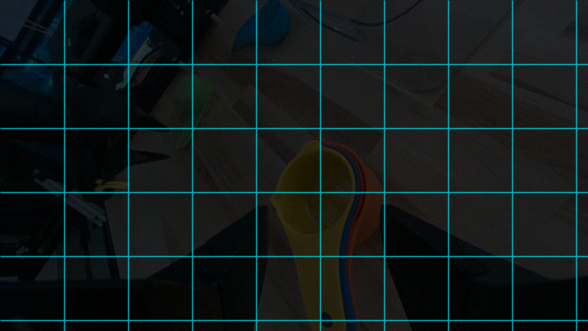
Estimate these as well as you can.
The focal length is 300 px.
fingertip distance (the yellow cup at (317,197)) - 16 centimetres.
